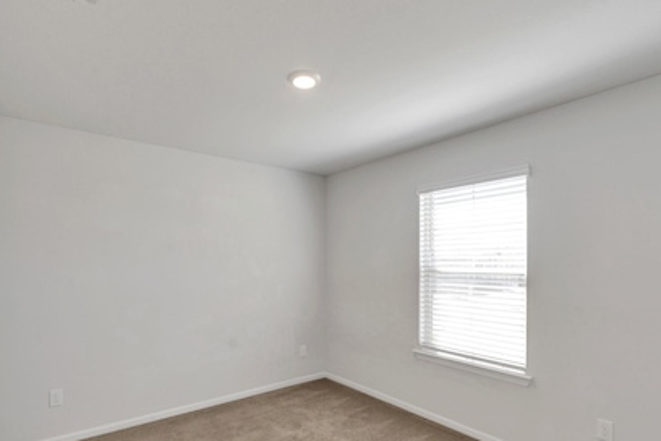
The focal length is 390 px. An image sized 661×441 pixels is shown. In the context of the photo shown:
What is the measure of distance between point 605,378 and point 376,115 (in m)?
2.15

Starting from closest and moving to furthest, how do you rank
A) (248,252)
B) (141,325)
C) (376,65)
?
(376,65) → (141,325) → (248,252)

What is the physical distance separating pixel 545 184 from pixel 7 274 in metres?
3.66

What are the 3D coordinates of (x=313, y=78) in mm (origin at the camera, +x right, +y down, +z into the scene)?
(-107, -746, 2227)

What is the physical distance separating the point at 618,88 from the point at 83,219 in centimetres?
362

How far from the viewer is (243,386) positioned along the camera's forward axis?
3631mm

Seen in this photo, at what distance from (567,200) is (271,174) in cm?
262

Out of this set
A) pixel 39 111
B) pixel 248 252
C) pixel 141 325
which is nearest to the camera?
pixel 39 111

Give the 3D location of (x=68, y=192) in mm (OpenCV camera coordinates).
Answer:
(-1967, -194, 2839)

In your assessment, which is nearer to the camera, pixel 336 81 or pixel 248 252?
pixel 336 81

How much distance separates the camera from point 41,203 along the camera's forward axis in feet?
8.88

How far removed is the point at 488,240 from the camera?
297 cm

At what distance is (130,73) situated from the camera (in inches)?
83.7

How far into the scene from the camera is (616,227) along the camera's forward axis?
2.36 m

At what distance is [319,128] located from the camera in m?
3.02

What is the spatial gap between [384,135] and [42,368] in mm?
3091

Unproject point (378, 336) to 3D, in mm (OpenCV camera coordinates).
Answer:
(453, 1163, 3747)

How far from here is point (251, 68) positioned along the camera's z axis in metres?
2.11

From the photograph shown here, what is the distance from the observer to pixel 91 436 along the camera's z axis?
269 cm

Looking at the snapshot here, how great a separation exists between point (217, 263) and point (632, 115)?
124 inches

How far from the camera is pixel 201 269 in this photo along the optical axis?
11.4ft

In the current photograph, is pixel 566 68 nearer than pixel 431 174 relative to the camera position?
Yes

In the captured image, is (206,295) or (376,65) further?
(206,295)
